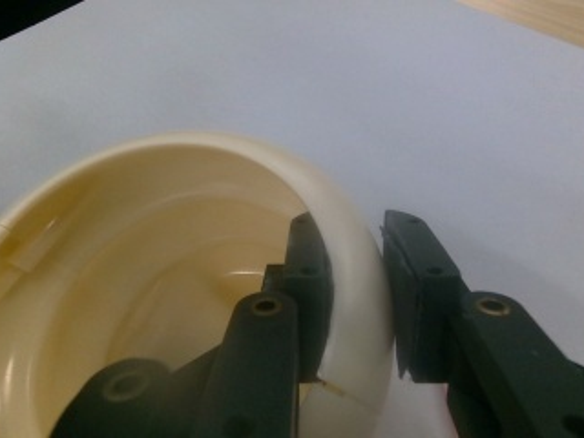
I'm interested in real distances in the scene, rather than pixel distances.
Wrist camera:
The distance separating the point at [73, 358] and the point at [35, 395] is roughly 0.020 m.
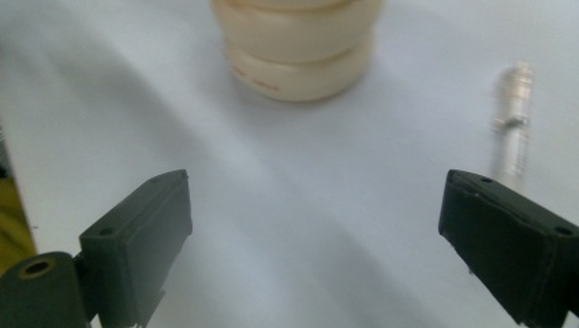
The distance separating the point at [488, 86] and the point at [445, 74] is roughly 0.027 m.
